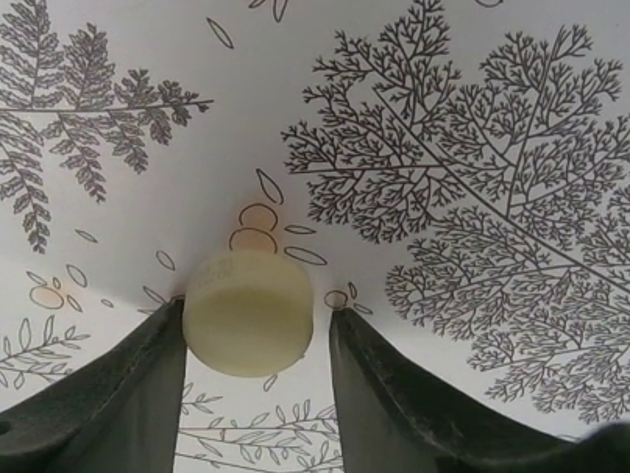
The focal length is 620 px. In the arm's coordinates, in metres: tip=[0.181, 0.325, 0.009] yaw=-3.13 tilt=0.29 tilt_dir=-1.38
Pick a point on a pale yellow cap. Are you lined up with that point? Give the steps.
Pale yellow cap: pixel (248, 311)
Where the gripper would land: (256, 316)
Gap right in the image: about -0.001 m
Gap up in the image: about 0.008 m
Image right, in the arm's axes = (cos(yaw), sin(yaw)) = (cos(-3.13), sin(-3.13)) = (-1.000, -0.012)
Image up, in the arm's axes = (-sin(yaw), cos(yaw)) = (0.012, -1.000)
Move = gap right * image right + gap up * image up = -0.001 * (-1.000, -0.012) + 0.008 * (0.012, -1.000) = (0.001, -0.008) m
Goal = tip + move = (0.181, 0.325) + (0.001, -0.008) = (0.182, 0.317) m
Length of the move = sqrt(0.001^2 + (-0.008)^2) = 0.008 m
Lined up (within 0.02 m)? 0.008 < 0.02, so yes
